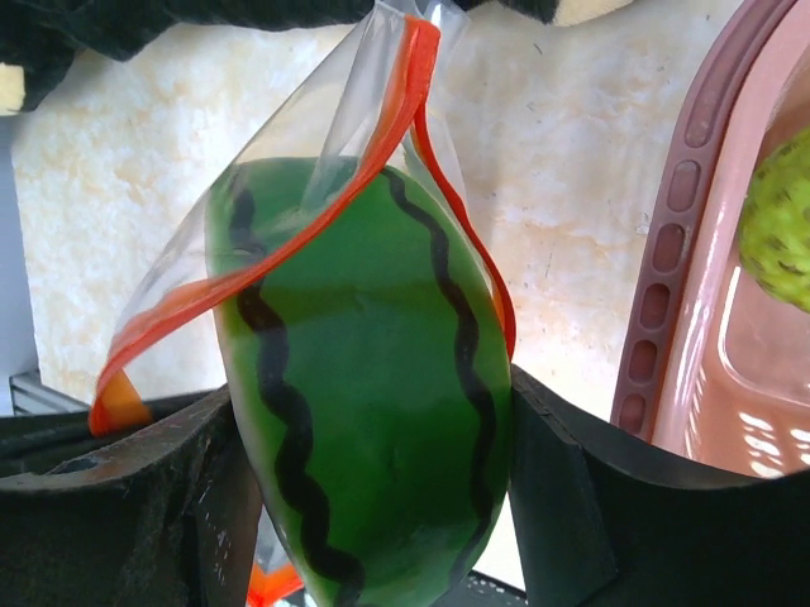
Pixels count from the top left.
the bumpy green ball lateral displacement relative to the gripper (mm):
right: 147
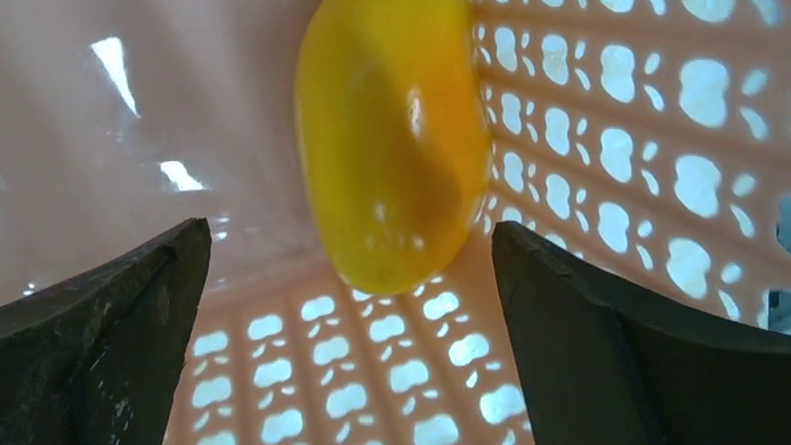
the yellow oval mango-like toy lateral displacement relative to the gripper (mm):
right: 14
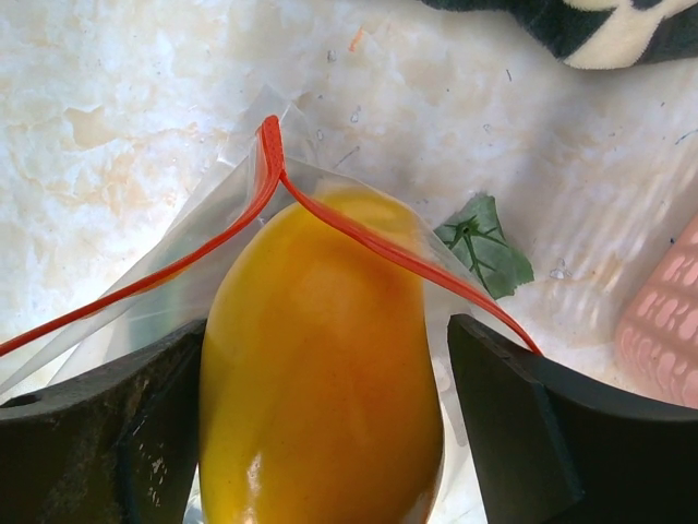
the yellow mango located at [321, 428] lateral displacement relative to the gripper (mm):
left: 3
